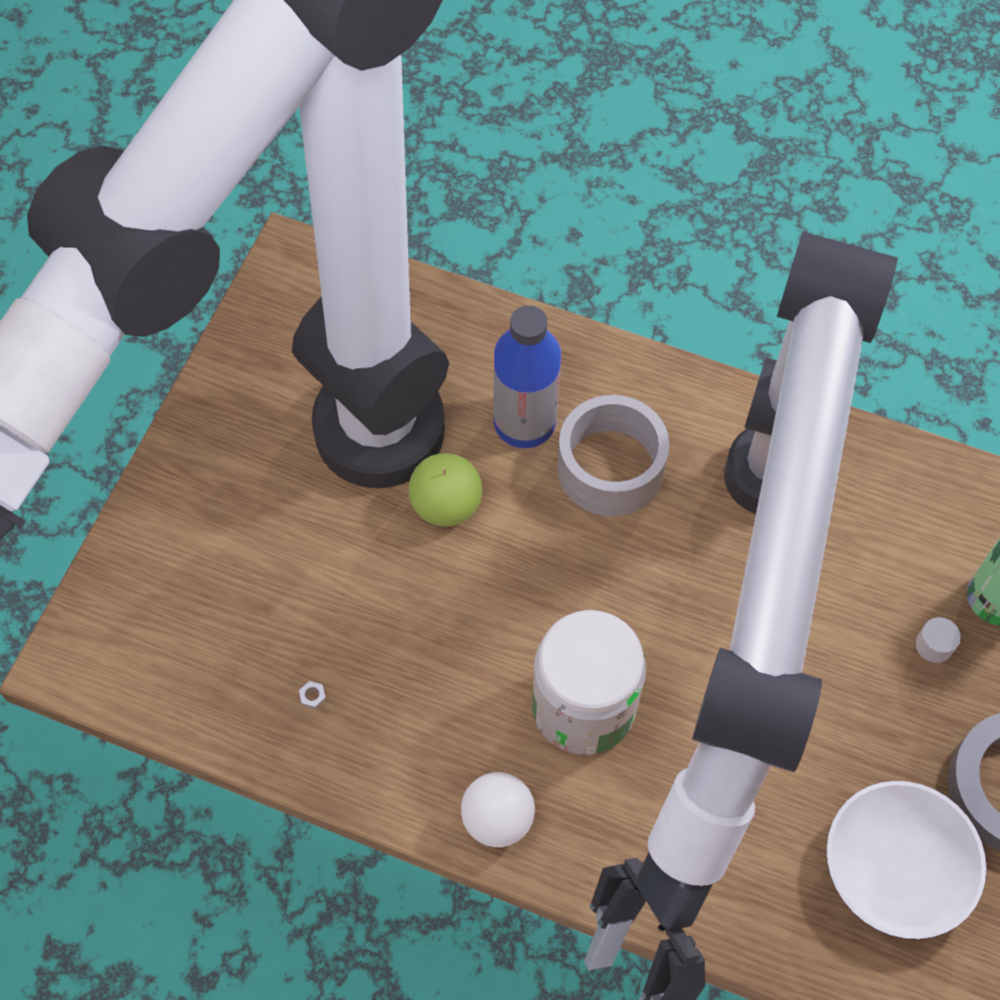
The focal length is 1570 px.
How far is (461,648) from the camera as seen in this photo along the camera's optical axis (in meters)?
1.304

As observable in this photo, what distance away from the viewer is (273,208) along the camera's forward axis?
2.656 meters

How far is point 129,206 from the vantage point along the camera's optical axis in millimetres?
1000

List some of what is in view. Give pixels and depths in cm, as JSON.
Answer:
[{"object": "bowl", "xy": [906, 859], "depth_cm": 122.4}, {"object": "ball", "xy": [497, 809], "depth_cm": 118.7}]

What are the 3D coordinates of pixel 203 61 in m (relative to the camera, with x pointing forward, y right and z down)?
(0.943, -0.178, -0.263)

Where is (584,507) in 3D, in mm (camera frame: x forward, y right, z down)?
(1359, 73, 6)

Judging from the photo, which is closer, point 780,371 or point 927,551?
point 780,371

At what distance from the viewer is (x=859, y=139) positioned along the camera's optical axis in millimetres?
2730

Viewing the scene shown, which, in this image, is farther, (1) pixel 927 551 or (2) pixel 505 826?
(1) pixel 927 551

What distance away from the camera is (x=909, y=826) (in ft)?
4.050

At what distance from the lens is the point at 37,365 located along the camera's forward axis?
3.287 feet

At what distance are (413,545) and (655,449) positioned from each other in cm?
22.5

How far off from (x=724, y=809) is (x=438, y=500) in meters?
0.430

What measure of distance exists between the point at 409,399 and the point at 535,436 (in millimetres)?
145

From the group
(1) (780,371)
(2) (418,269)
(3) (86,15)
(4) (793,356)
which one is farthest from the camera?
(3) (86,15)

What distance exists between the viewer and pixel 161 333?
8.344ft

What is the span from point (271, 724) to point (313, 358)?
298mm

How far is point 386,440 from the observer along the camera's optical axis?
1.342 meters
